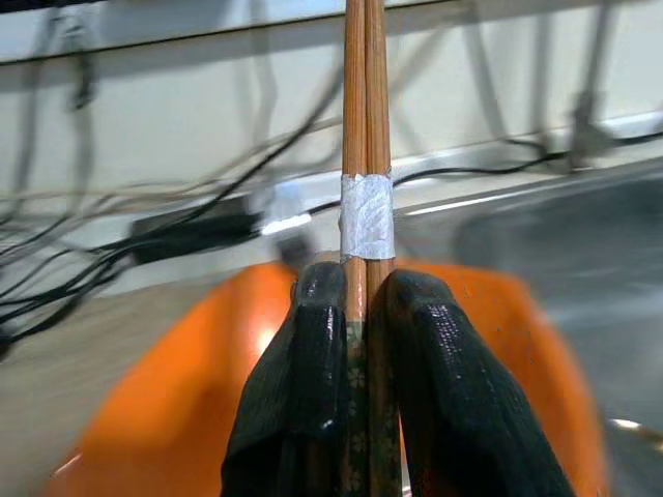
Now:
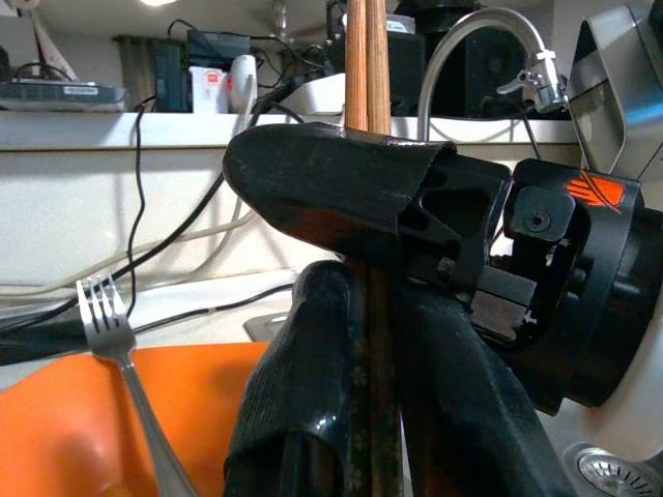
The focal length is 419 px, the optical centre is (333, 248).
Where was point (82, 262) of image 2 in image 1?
[218, 158]
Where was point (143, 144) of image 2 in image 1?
[262, 22]
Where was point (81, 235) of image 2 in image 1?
[212, 131]
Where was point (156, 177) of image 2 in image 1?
[278, 60]
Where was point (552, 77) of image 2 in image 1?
out of view
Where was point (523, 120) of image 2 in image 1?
out of view
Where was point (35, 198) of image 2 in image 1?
[166, 95]
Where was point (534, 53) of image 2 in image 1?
out of view
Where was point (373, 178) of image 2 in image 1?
moved
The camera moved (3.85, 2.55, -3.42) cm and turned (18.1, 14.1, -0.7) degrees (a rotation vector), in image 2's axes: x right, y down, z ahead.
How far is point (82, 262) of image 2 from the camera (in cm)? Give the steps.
In image 1: (218, 158)
Lens distortion: small
With the camera's turn undone = (218, 158) rotated by (-18.1, -14.1, 0.7) degrees = (100, 288)
Shift in y = 288 - 262 = 26 px
Pixels from centre = 288 - 248 = 40 px
Depth = (focal length · move down - pixels from centre · move ahead) / shift = (419 · 2.55 - 40 · (-3.42)) / 26 = (1068.45 - (-136.8)) / 26 = 1205.25 / 26 = 46.4 cm
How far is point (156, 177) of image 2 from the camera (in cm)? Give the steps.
In image 1: (278, 60)
Lens distortion: small
With the camera's turn undone = (278, 60) rotated by (-18.1, -14.1, 0.7) degrees = (178, 196)
Shift in x = 178 - 156 = 22 px
Pixels from centre = 178 - 333 = -155 px
Depth = (focal length · move right - pixels from centre · move ahead) / shift = (419 · 3.85 - (-155) · (-3.42)) / 22 = (1613.15 - 530.1) / 22 = 1083.05 / 22 = 49.2 cm
